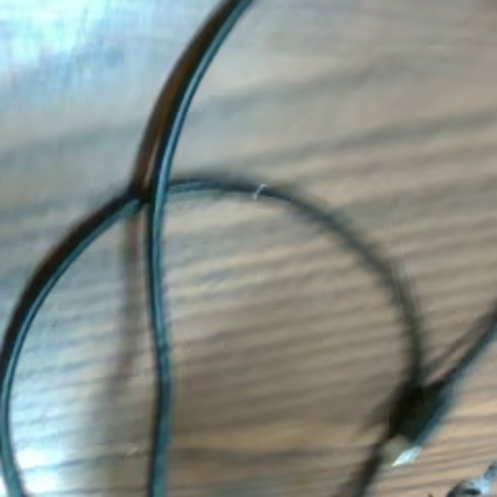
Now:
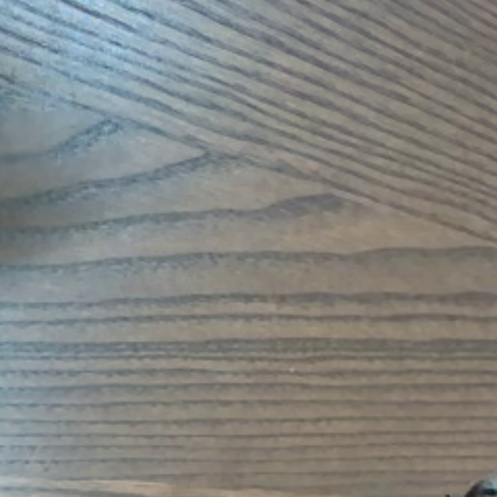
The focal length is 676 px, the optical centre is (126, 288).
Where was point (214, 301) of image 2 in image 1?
out of view
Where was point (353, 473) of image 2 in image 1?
[295, 392]
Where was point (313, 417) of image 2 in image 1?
[207, 335]
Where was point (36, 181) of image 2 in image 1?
out of view
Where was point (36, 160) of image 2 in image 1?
out of view
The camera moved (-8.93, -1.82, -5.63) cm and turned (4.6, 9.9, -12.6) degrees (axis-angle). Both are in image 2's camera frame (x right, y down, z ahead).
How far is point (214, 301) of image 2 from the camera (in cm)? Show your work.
Match in image 1: out of view, so can't triangulate
Depth by eye ≈ 22.2 cm
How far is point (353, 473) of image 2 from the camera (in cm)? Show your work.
Match in image 1: (295, 392)
Lens distortion: small
Without the rotation = (295, 392) rotated by (-4.6, -9.9, 12.6) degrees = (145, 466)
Parallax in x = 145 - 353 = -208 px
Pixels from centre = 145 - 126 = 19 px
Depth = (focal length × move right - pixels from centre × move ahead) / parallax = (676 × (-8.93) - 19 × (-5.63)) / (-208) = (-6036.68 - (-106.97)) / (-208) = -5929.71 / (-208) = 28.5 cm
